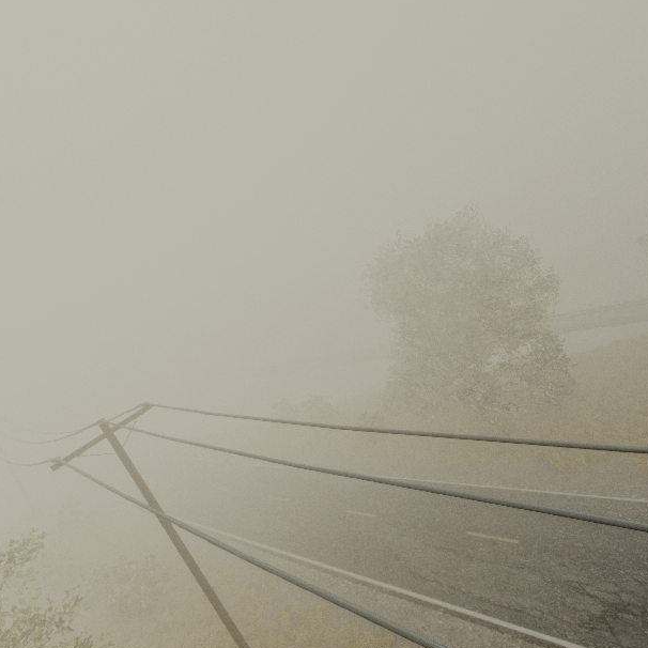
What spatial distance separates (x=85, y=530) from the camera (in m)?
29.2

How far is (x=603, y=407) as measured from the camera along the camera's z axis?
22.5m

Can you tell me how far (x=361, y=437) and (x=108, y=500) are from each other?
93.5ft

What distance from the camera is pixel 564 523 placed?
1541 cm

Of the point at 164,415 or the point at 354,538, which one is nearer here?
the point at 354,538

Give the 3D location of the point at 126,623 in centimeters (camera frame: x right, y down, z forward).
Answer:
(-1085, 1651, 1890)

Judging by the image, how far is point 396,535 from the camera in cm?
1804

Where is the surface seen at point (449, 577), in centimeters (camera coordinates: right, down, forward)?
(537, 1088, 1483)

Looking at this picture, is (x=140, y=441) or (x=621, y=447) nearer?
(x=621, y=447)

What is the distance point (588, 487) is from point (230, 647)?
60.6ft

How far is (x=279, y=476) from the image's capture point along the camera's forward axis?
1117 inches

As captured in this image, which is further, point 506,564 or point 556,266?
point 556,266

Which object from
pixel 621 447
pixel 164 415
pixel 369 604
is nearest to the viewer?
pixel 621 447

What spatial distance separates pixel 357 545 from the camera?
18281mm

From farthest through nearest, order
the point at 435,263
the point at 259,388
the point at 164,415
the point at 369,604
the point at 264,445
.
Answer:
the point at 164,415 > the point at 259,388 > the point at 264,445 > the point at 435,263 > the point at 369,604

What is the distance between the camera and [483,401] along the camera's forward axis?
22459 mm

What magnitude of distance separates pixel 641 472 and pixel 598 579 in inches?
282

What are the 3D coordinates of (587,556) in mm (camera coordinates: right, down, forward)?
(10352, 9150, 13653)
